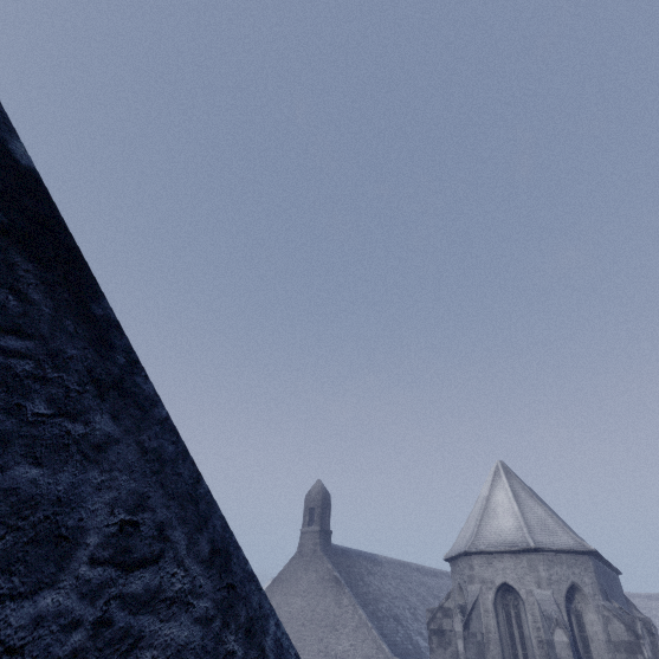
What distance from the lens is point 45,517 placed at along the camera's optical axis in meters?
1.40

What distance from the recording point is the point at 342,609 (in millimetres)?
21361

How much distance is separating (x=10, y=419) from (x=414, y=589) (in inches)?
1391

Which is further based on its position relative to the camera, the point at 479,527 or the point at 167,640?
the point at 479,527

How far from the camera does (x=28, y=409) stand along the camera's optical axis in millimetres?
1497

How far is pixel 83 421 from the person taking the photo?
5.31ft

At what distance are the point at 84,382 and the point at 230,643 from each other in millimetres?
1351

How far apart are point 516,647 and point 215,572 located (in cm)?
1831

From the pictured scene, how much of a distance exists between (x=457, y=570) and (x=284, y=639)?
18.9 metres

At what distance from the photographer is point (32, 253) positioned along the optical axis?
173 cm

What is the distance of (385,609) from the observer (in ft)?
75.5

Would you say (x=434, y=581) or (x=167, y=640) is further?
(x=434, y=581)

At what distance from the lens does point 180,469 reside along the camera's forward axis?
6.23 feet

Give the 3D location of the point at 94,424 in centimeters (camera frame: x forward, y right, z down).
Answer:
(164, -100, 41)

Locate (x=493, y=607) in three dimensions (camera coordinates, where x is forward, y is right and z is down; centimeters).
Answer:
(1462, 675, 1140)

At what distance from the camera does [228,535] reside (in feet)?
6.48

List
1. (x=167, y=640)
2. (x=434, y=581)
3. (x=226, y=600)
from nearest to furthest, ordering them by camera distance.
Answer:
(x=167, y=640) < (x=226, y=600) < (x=434, y=581)

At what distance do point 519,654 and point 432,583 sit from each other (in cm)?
2254

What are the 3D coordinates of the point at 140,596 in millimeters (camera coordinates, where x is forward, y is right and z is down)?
(1515, -760, 1088)

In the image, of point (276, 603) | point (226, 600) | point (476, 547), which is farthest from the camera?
point (276, 603)

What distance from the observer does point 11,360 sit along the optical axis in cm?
152

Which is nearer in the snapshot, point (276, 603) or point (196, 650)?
point (196, 650)

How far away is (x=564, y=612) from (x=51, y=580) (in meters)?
18.7
